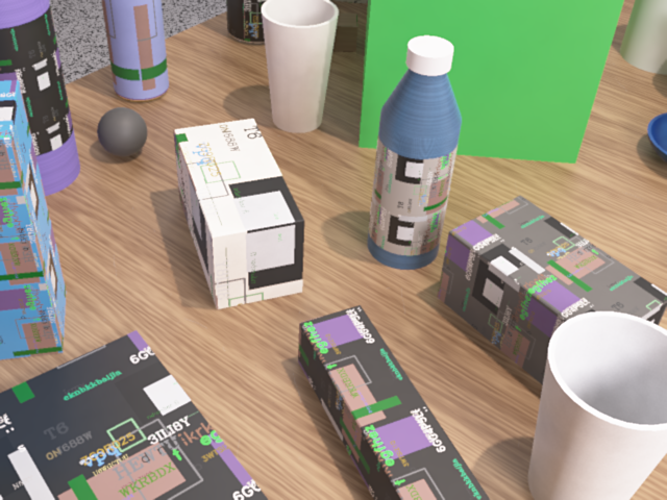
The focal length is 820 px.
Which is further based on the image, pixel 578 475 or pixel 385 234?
pixel 385 234

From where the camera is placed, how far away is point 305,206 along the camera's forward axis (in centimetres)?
68.6

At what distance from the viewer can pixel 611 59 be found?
35.91 inches

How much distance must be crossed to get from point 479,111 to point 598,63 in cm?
10.6

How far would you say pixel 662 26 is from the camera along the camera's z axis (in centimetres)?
86.2

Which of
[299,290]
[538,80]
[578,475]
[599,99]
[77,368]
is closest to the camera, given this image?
[578,475]

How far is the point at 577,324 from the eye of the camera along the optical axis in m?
0.447

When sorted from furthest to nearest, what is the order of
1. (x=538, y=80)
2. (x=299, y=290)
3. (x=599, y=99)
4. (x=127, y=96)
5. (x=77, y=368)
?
(x=599, y=99), (x=127, y=96), (x=538, y=80), (x=299, y=290), (x=77, y=368)

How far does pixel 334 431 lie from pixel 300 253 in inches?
5.20

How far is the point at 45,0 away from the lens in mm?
600

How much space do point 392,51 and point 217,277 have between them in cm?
25.8

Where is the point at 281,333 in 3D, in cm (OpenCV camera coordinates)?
(-3.6, 5.9, 57.6)

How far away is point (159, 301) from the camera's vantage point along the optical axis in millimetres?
594

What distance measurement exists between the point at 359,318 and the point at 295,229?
78mm

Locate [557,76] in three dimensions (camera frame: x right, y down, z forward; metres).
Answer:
(0.190, -0.148, 0.697)

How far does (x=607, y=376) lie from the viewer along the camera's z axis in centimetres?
47.3

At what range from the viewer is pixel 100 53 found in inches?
102.79

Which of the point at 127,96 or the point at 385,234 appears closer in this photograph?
the point at 385,234

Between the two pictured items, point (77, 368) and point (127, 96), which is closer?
point (77, 368)

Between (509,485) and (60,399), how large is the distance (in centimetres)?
28.1

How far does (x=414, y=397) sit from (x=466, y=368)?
3.28 inches

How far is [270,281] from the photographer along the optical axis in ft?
1.935

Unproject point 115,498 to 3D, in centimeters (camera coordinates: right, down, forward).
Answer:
(-12.3, 14.0, 46.2)
